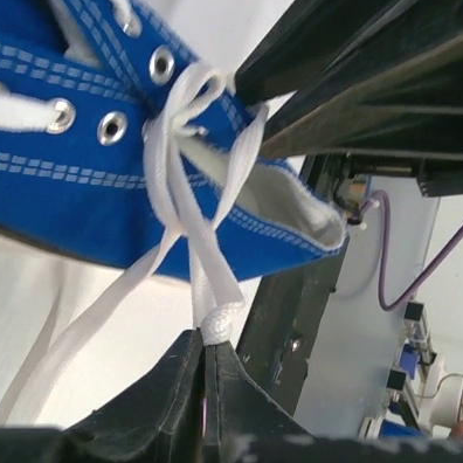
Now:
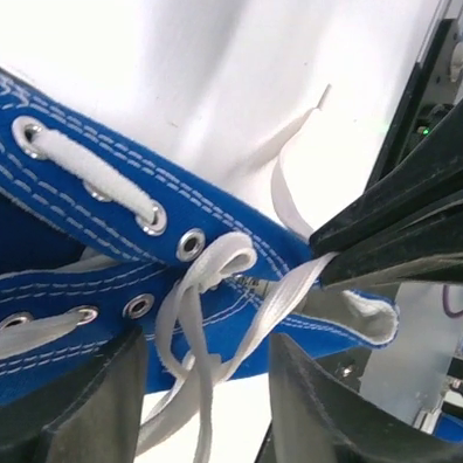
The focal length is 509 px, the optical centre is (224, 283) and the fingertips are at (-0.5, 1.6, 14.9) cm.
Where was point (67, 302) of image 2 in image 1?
[46, 89]
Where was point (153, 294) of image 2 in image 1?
[127, 115]
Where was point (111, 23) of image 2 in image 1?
out of view
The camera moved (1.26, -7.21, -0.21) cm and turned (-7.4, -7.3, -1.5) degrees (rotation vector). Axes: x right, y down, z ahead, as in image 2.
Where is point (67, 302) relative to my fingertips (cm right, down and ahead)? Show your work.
In image 1: (46, 89)
Lens distortion: small
Without the rotation = (46, 89) rotated by (7.4, 7.3, 1.5) degrees = (114, 14)
Disparity in y = 14 - 302 = -288 px
Pixels from centre = 14 - 283 = -269 px
Depth = (focal length · move down - pixels from centre · move ahead) / disparity = (509 · (-7.21) - (-269) · (-0.21)) / (-288) = (-3669.89 - 56.49) / (-288) = -3726.38 / (-288) = 12.9 cm
Right of the camera = (x - centre x) · depth / focal length = (67 - 224) · 12.9 / 509 = -4.0 cm
Down from the camera = (y - centre y) · depth / focal length = (302 - 283) · 12.9 / 509 = 0.5 cm
Offset = (right, down, depth) - fingertips = (-4.0, 0.5, 12.9) - (-0.5, 1.6, 14.9) = (-3.5, -1.1, -2.0) cm
Between the fingers? no
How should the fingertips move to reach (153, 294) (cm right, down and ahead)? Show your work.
In image 1: (127, 115)
Lens distortion: small
Without the rotation = (127, 115) rotated by (7.4, 7.3, 1.5) degrees = (195, 40)
Disparity in y = 40 - 294 = -254 px
Pixels from centre = 40 - 283 = -243 px
Depth = (focal length · move down - pixels from centre · move ahead) / disparity = (509 · (-7.21) - (-243) · (-0.21)) / (-254) = (-3669.89 - 51.03) / (-254) = -3720.92 / (-254) = 14.6 cm
Right of the camera = (x - centre x) · depth / focal length = (153 - 224) · 14.6 / 509 = -2.0 cm
Down from the camera = (y - centre y) · depth / focal length = (294 - 283) · 14.6 / 509 = 0.3 cm
Offset = (right, down, depth) - fingertips = (-2.0, 0.3, 14.6) - (-0.5, 1.6, 14.9) = (-1.5, -1.3, -0.3) cm
Between the fingers? maybe
